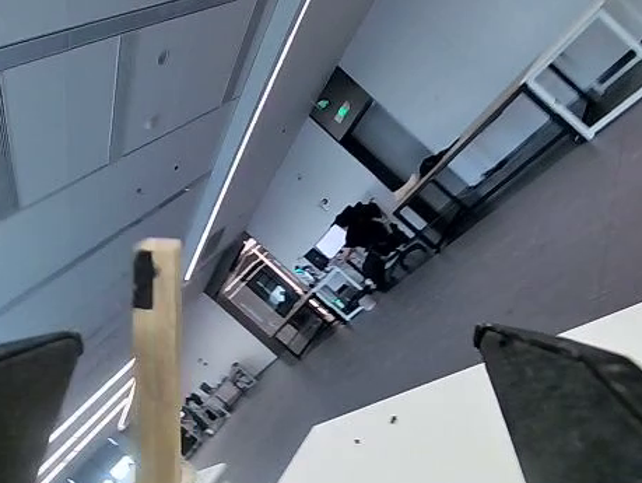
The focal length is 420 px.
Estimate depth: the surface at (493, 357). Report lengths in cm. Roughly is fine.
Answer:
9 centimeters
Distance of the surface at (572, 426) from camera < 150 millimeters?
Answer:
Yes
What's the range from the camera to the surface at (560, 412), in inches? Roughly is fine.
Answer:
3 inches
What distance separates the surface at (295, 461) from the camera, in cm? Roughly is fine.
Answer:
78 centimeters
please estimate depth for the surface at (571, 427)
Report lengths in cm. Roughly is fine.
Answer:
7 centimeters
